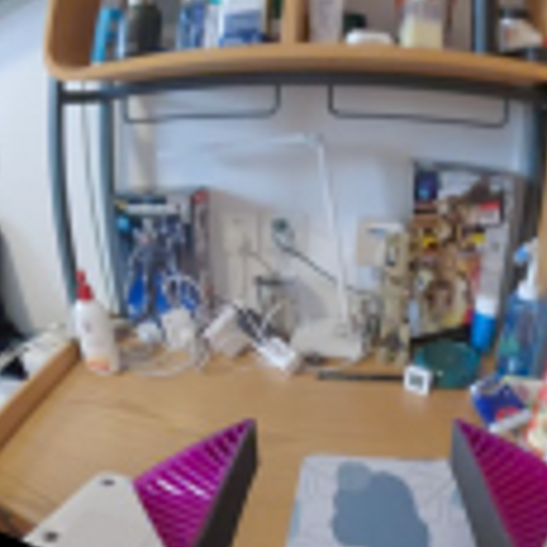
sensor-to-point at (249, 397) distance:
70.3cm.
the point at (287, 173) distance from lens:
81.9cm.
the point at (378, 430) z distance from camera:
60.3cm.
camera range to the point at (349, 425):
61.9cm.
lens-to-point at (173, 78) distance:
65.5cm.
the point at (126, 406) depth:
68.0cm.
